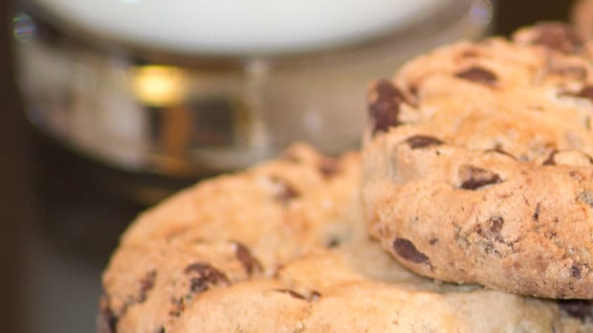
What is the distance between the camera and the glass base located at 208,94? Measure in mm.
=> Its depth is about 297 millimeters.
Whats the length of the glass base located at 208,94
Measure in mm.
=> It's about 68 millimeters long.
